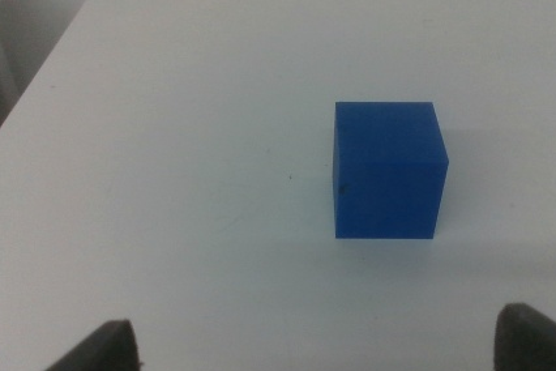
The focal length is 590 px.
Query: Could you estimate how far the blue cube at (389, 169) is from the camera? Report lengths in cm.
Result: Around 25.7 centimetres
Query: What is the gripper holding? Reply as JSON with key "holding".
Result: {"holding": null}
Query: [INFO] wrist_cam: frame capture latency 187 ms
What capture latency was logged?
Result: The logged frame capture latency was 187 ms.
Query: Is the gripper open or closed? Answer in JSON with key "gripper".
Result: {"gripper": "open"}
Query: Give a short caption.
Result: Blue cube on a white surface
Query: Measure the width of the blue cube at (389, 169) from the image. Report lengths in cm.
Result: Around 4.9 centimetres
